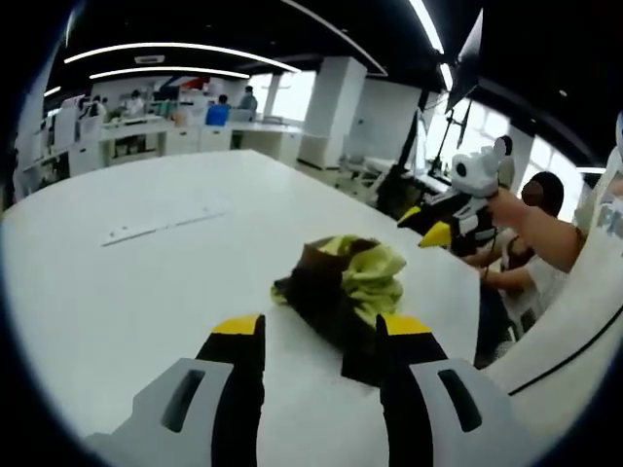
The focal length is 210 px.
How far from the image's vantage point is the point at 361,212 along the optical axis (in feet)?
2.030

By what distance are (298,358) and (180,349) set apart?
0.448 ft

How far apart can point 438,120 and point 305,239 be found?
4.571 meters

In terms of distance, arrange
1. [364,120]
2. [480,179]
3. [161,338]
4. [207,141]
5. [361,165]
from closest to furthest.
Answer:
[161,338], [480,179], [207,141], [361,165], [364,120]

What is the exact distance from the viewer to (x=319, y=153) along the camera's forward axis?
3.836 metres

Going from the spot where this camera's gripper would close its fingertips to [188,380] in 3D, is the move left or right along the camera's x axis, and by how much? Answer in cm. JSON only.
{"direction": "left", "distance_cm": 4.5}

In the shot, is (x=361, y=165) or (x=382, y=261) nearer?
(x=382, y=261)

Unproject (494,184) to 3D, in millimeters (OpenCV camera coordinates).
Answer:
(267, -69, 227)

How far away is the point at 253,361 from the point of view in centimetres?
7.1

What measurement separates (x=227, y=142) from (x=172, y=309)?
2350mm

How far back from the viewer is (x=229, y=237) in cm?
35.8

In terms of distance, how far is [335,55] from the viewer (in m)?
3.145

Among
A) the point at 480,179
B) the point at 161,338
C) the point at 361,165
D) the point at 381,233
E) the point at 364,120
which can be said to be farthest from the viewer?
the point at 364,120

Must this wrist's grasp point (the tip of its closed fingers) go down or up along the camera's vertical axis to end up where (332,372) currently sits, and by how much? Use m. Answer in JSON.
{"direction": "down", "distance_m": 0.111}

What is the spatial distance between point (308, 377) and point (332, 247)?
5.92 inches

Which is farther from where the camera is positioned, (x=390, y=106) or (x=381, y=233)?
(x=390, y=106)

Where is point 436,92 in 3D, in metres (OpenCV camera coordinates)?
(2.508, -2.952, 3.211)

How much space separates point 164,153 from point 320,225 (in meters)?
2.136

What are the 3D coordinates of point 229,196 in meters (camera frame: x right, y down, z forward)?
(-0.238, -0.088, 0.500)

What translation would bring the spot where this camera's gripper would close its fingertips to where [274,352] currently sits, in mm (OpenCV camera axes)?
(-50, 89, 76)

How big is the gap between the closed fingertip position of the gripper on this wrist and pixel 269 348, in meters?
0.128

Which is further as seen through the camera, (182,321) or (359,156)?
(359,156)

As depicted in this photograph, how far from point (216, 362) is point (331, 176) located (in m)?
3.950

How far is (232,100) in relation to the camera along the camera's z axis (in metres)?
4.842

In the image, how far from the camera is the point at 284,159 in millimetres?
2942

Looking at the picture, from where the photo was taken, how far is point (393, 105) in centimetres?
382.2

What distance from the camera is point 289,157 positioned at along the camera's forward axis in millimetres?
3011
